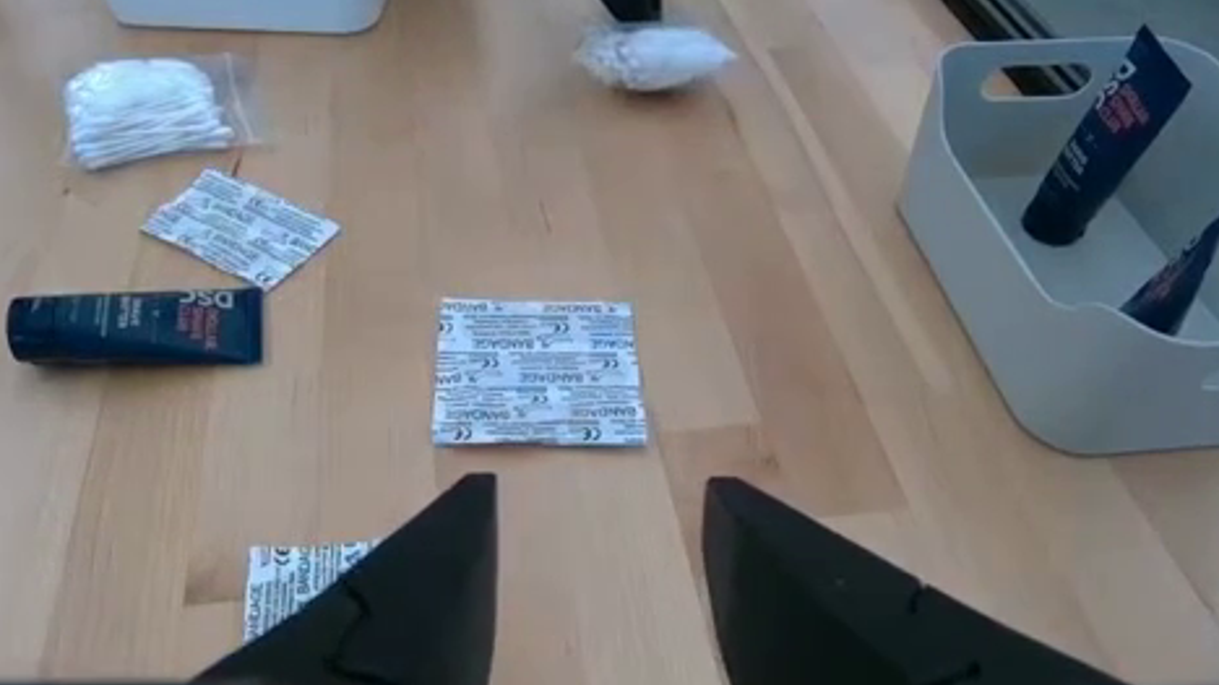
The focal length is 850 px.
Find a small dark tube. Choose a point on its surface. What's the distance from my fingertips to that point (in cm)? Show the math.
Where the fingertips would meet: at (610, 517), depth ≈ 10.9 cm
Small dark tube: at (1139, 100), depth ≈ 36.8 cm
Ahead = object depth - fingertip depth = 36.8 - 10.9 = 25.9 cm
Right of the fingertips ≈ 25.8 cm
Down from the fingertips ≈ -13.9 cm
Straight-line distance = √(ahead² + right² + down²) = √(25.9² + 25.8² + (-13.9)²) = 39.1 cm
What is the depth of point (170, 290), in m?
0.385
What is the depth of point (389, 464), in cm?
34.5
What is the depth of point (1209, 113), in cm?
40.1
